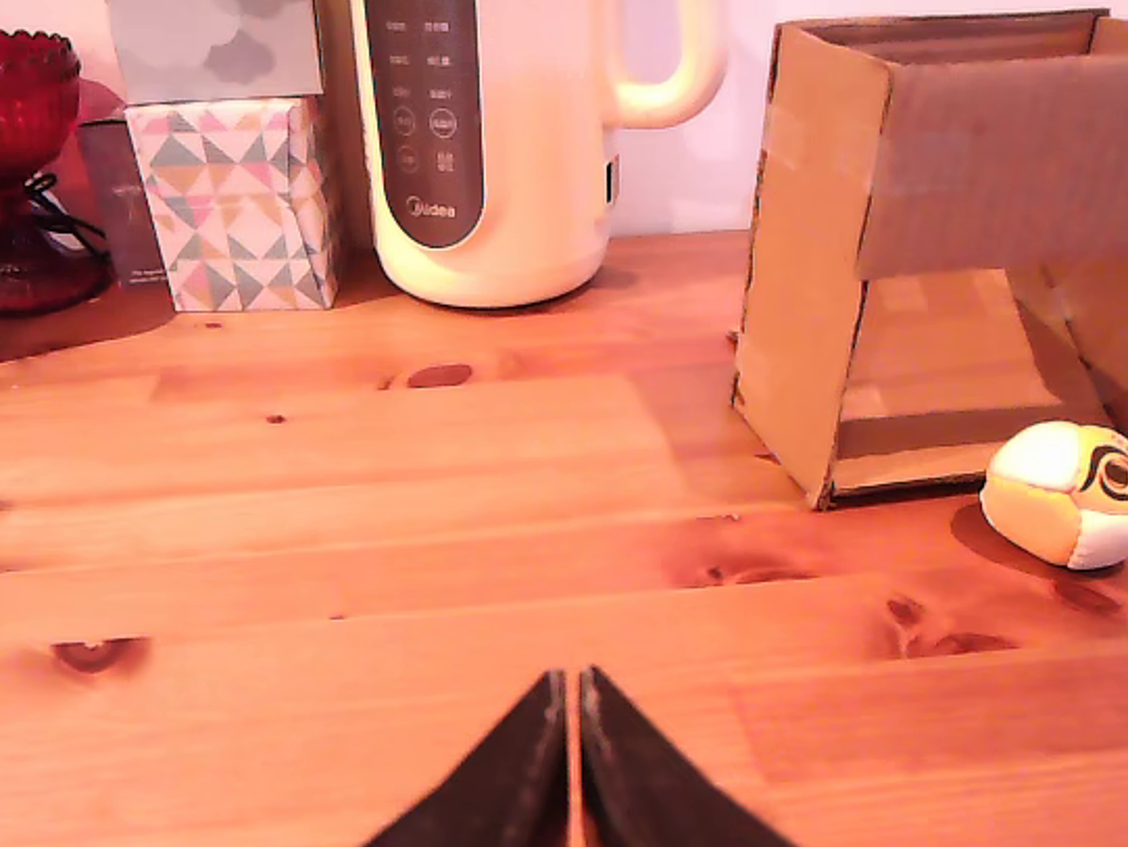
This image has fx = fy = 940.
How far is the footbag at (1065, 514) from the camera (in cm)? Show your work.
Real span ≈ 5.4 cm
Edges: (1051, 565), (1091, 426)
Span in the image = sqrt((1091 - 1051)^2 + (565 - 426)^2) = 145 px
Distance = focal length * real span / span in the image = 940 * 5.4 / 145 = 35.0 cm
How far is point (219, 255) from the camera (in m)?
0.59
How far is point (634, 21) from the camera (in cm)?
56.5
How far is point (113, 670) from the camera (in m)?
0.33
